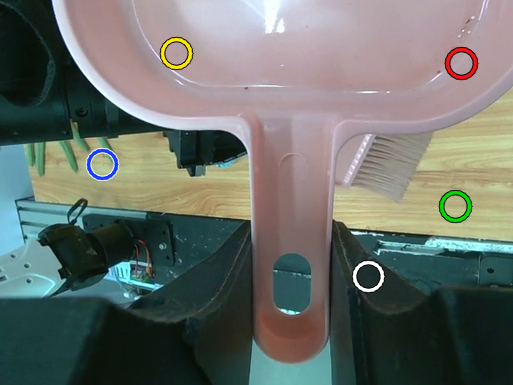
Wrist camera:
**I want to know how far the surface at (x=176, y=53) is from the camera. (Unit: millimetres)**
133

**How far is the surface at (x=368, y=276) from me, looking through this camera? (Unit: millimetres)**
87

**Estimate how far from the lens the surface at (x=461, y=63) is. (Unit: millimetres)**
116

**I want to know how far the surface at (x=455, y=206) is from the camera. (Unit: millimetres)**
365

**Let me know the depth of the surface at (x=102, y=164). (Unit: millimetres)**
630

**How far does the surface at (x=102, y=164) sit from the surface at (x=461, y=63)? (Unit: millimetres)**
602

